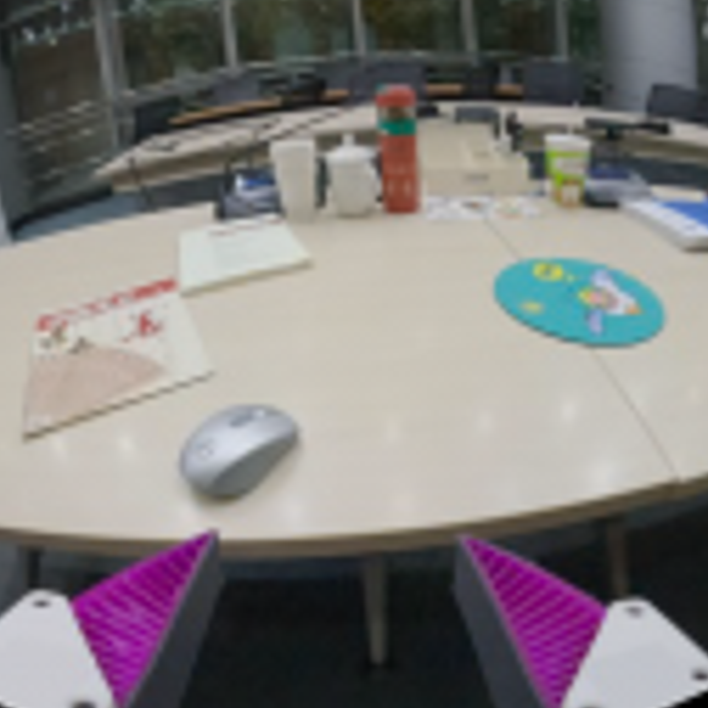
Q1. the depth at the spot at pixel (81, 193)? Reply in plain English.
A1. From where the picture was taken, the spot at pixel (81, 193) is about 4728 mm away.

Q2. When you look at this picture and think about how far things are from the camera, which would you say is nearer, the spot at pixel (452, 30) or the spot at pixel (598, 497)? Reply in plain English.
A2. Checking the spot at pixel (452, 30) against the spot at pixel (598, 497), the one with less depth is the spot at pixel (598, 497).

Q3. Kindly provide the distance between the spot at pixel (81, 193) and the spot at pixel (452, 30). Reply in plain English.
A3. distance from the spot at pixel (81, 193) to the spot at pixel (452, 30) is roughly 4656 mm

